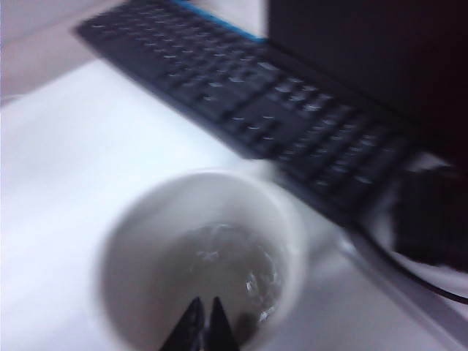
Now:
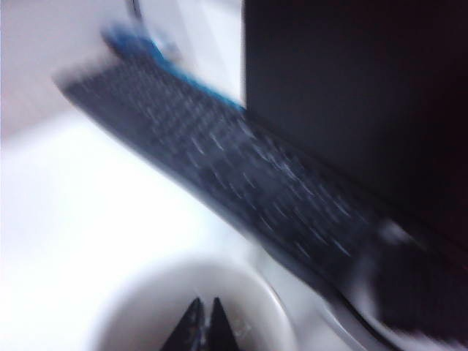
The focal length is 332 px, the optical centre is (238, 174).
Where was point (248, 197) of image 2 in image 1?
[269, 135]
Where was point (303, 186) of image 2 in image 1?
[327, 122]
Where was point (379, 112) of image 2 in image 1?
[415, 21]
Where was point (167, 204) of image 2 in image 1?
[185, 145]
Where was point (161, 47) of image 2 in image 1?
out of view
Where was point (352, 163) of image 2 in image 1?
[381, 87]
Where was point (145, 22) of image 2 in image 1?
out of view
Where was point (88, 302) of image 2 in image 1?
hidden
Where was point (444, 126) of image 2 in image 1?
out of view
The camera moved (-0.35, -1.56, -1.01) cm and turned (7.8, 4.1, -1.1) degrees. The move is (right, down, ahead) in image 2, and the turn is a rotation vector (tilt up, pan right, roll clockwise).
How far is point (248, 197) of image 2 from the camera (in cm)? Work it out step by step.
Match in image 1: (269, 135)
Lens distortion: small
With the camera's turn undone = (269, 135) rotated by (-7.8, -4.1, 1.1) degrees = (245, 181)
Parallax in y = 181 - 197 = -16 px
Pixels from centre = 181 - 174 = 7 px
Depth = (focal length · move down - pixels from centre · move ahead) / parallax = (332 · (-1.56) - 7 · (-1.01)) / (-16) = (-517.92 - (-7.07)) / (-16) = -510.85 / (-16) = 31.9 cm
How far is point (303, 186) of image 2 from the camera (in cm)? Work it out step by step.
Match in image 1: (327, 122)
Lens distortion: small
With the camera's turn undone = (327, 122) rotated by (-7.8, -4.1, 1.1) degrees = (302, 170)
Parallax in y = 170 - 186 = -16 px
Pixels from centre = 170 - 174 = -4 px
Depth = (focal length · move down - pixels from centre · move ahead) / parallax = (332 · (-1.56) - (-4) · (-1.01)) / (-16) = (-517.92 - 4.04) / (-16) = -521.96 / (-16) = 32.6 cm
